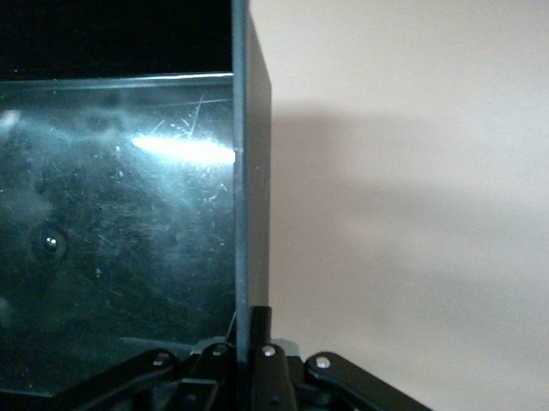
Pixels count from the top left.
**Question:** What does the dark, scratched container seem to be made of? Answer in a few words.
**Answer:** Shiny black plastic

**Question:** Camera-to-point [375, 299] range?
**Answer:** around 0.31 m

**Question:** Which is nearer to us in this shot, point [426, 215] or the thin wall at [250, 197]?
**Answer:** the thin wall at [250, 197]

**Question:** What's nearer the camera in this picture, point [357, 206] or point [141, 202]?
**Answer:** point [141, 202]

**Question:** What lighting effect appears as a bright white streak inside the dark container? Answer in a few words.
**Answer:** A glare or reflection of light

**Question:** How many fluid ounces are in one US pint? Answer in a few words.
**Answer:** 16 fluid ounces

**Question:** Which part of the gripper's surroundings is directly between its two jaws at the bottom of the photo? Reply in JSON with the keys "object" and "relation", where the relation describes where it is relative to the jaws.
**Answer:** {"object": "container side wall", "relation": "between the gripper jaws"}

